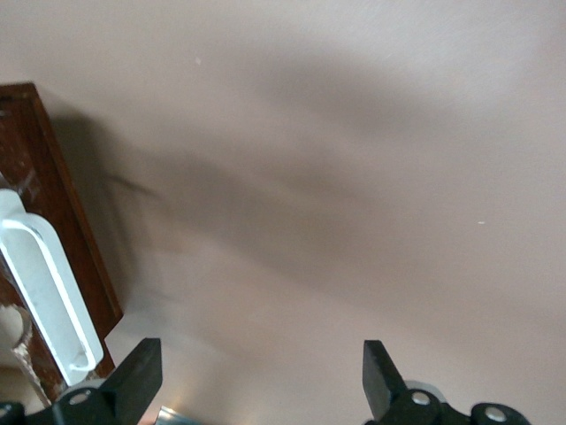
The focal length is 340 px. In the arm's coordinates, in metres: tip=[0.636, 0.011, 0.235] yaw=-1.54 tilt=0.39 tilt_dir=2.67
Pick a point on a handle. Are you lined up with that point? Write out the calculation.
Handle: at (49, 284)
Going straight down, the gripper lands at: (313, 163)
Error right in the image ≈ -0.241 m
Error up in the image ≈ -0.092 m
Image right, in the arm's axes = (cos(yaw), sin(yaw)) = (cos(-1.54), sin(-1.54)) = (0.031, -1.000)
Image up, in the arm's axes = (-sin(yaw), cos(yaw)) = (1.000, 0.031)
Move = error right × image right + error up × image up = -0.241 × (0.031, -1.000) + (-0.092) × (1.000, 0.031) = (-0.099, 0.238) m
New position = tip + move = (0.636, 0.011) + (-0.099, 0.238) = (0.537, 0.249) m
Distance to move = √((-0.099)² + 0.238²) = 0.258 m
Lined up (within 0.02 m)? 0.258 ≥ 0.02, so no
